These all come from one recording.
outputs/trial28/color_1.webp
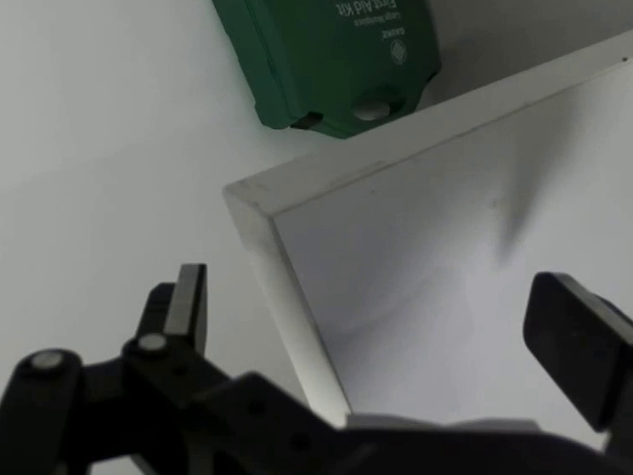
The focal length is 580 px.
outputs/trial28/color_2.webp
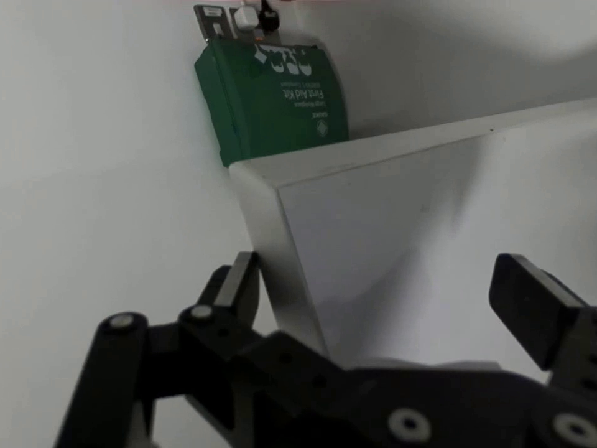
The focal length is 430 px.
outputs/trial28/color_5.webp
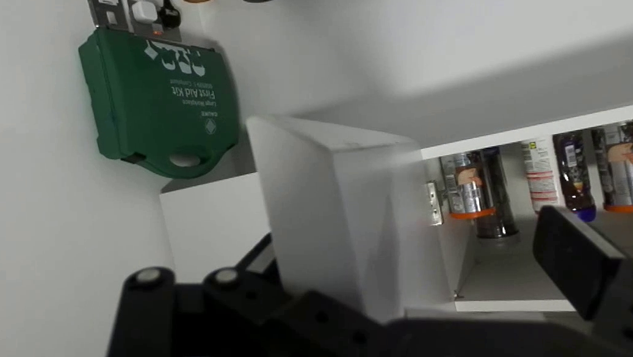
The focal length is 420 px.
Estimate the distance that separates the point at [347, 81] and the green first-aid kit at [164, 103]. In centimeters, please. 42.2 cm
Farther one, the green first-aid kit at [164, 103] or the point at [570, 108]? the green first-aid kit at [164, 103]
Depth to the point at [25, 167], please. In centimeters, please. 75.4 cm
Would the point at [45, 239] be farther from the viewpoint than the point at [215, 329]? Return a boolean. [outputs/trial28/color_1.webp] false
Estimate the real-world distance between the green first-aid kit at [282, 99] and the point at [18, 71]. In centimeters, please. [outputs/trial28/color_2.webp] 47.8 cm
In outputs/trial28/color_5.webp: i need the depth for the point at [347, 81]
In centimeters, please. 100.4 cm
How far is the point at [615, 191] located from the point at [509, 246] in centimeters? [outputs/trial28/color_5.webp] 20.8 cm
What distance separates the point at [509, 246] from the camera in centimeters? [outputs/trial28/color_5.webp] 76.7 cm
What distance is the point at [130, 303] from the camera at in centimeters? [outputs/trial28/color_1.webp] 71.1 cm
